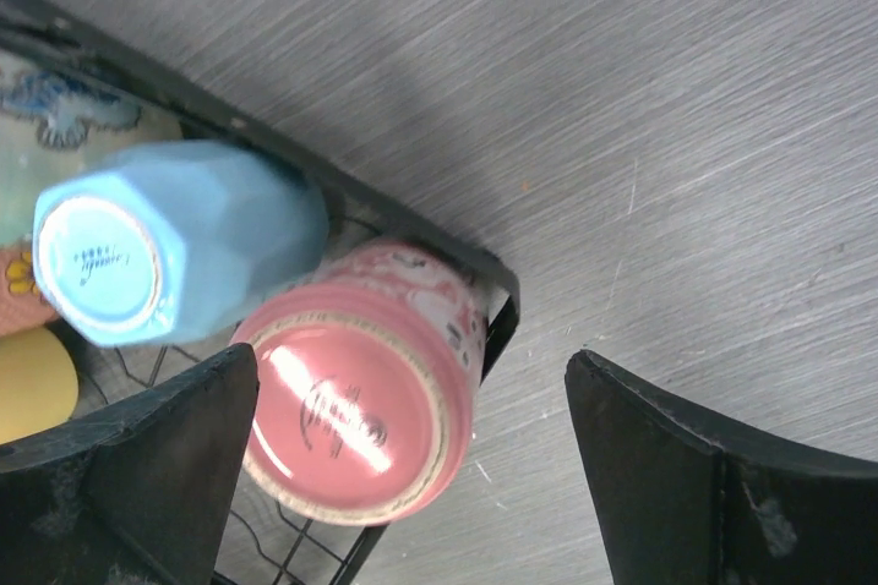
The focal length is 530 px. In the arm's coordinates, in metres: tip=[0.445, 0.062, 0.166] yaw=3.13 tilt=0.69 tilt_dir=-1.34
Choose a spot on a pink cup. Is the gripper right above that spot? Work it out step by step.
Pink cup: at (367, 340)
Where the gripper would land: (415, 353)
Offset right in the image ≈ -0.014 m
Offset up in the image ≈ 0.004 m
Image right, in the arm's axes = (cos(yaw), sin(yaw)) = (cos(3.13), sin(3.13)) = (-1.000, 0.012)
Image up, in the arm's axes = (-sin(yaw), cos(yaw)) = (-0.012, -1.000)
Move = offset right × image right + offset up × image up = -0.014 × (-1.000, 0.012) + 0.004 × (-0.012, -1.000) = (0.014, -0.004) m
New position = tip + move = (0.445, 0.062) + (0.014, -0.004) = (0.459, 0.058) m
Length of the move = √(0.014² + (-0.004)²) = 0.015 m
Lined up (within 0.02 m)? 0.015 < 0.02, so yes
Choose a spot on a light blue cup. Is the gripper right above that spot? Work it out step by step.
Light blue cup: at (184, 229)
Where the gripper would land: (415, 353)
Offset right in the image ≈ -0.079 m
Offset up in the image ≈ 0.035 m
Image right, in the arm's axes = (cos(yaw), sin(yaw)) = (cos(3.13), sin(3.13)) = (-1.000, 0.012)
Image up, in the arm's axes = (-sin(yaw), cos(yaw)) = (-0.012, -1.000)
Move = offset right × image right + offset up × image up = -0.079 × (-1.000, 0.012) + 0.035 × (-0.012, -1.000) = (0.079, -0.036) m
New position = tip + move = (0.445, 0.062) + (0.079, -0.036) = (0.524, 0.026) m
Length of the move = √(0.079² + (-0.036)²) = 0.087 m
Lined up (within 0.02 m)? 0.087 ≥ 0.02, so no
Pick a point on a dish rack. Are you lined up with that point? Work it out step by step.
Dish rack: at (281, 548)
Where the gripper would land: (415, 353)
Offset right in the image ≈ -0.118 m
Offset up in the image ≈ -0.184 m
Image right, in the arm's axes = (cos(yaw), sin(yaw)) = (cos(3.13), sin(3.13)) = (-1.000, 0.012)
Image up, in the arm's axes = (-sin(yaw), cos(yaw)) = (-0.012, -1.000)
Move = offset right × image right + offset up × image up = -0.118 × (-1.000, 0.012) + (-0.184) × (-0.012, -1.000) = (0.120, 0.183) m
New position = tip + move = (0.445, 0.062) + (0.120, 0.183) = (0.565, 0.245) m
Length of the move = √(0.120² + 0.183²) = 0.219 m
Lined up (within 0.02 m)? 0.219 ≥ 0.02, so no
